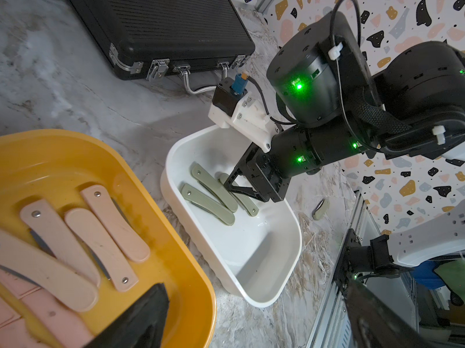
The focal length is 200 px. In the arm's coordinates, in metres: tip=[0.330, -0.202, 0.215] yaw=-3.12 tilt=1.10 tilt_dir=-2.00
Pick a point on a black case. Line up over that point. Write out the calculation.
Black case: pixel (193, 33)
Spot straight below the gripper: (147, 287)
Gap right in the picture ≈ -0.028 m, after correcting for the viewing angle (in raw pixels, the point is right of the landing spot)
Gap up in the picture ≈ 0.346 m
Picture right, in the arm's axes = (cos(yaw), sin(yaw)) = (cos(-3.12), sin(-3.12)) = (-1.000, -0.022)
Picture up, in the arm's axes = (-sin(yaw), cos(yaw)) = (0.022, -1.000)
Move = gap right × picture right + gap up × picture up = -0.028 × (-1.000, -0.022) + 0.346 × (0.022, -1.000) = (0.036, -0.345) m
Target = tip + move = (0.330, -0.202) + (0.036, -0.345) = (0.366, -0.547) m
Distance to move = √(0.036² + (-0.345)²) = 0.347 m
Lined up already (within 0.02 m)? 0.347 ≥ 0.02, so no
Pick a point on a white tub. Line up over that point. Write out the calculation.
White tub: pixel (251, 251)
Spot straight below the gripper: (147, 287)
Gap right in the picture ≈ 0.156 m
Gap up in the picture ≈ 0.051 m
Picture right, in the arm's axes = (cos(yaw), sin(yaw)) = (cos(-3.12), sin(-3.12)) = (-1.000, -0.022)
Picture up, in the arm's axes = (-sin(yaw), cos(yaw)) = (0.022, -1.000)
Move = gap right × picture right + gap up × picture up = 0.156 × (-1.000, -0.022) + 0.051 × (0.022, -1.000) = (-0.155, -0.054) m
Target = tip + move = (0.330, -0.202) + (-0.155, -0.054) = (0.175, -0.256) m
Distance to move = √((-0.155)² + (-0.054)²) = 0.164 m
Lined up already (within 0.02 m)? 0.164 ≥ 0.02, so no
